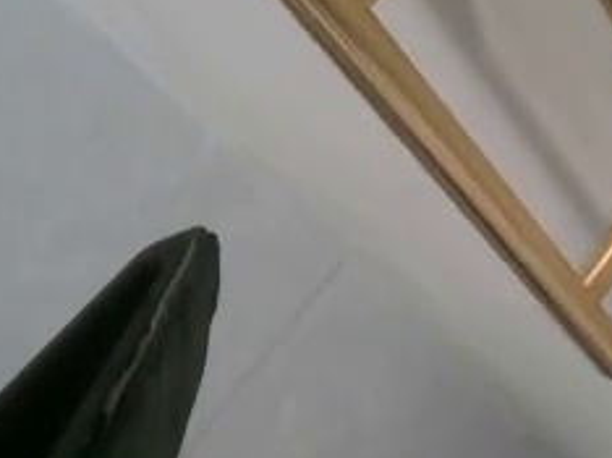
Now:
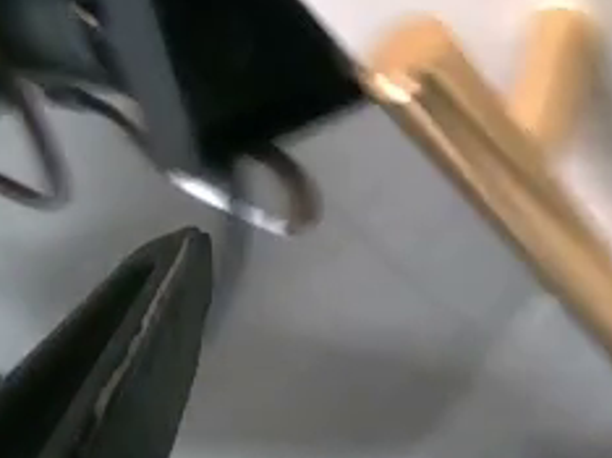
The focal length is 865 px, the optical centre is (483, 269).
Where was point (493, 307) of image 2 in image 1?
out of view
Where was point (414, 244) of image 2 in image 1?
out of view
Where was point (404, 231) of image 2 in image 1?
out of view
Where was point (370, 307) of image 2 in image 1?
out of view
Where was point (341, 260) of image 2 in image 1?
out of view
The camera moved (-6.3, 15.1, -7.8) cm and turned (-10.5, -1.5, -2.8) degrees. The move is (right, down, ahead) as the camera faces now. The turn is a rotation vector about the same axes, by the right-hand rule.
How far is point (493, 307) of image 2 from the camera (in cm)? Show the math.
In image 1: out of view, so can't triangulate
Depth ≈ 93.6 cm
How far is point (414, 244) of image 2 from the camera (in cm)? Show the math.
In image 1: out of view, so can't triangulate
Depth ≈ 83.7 cm
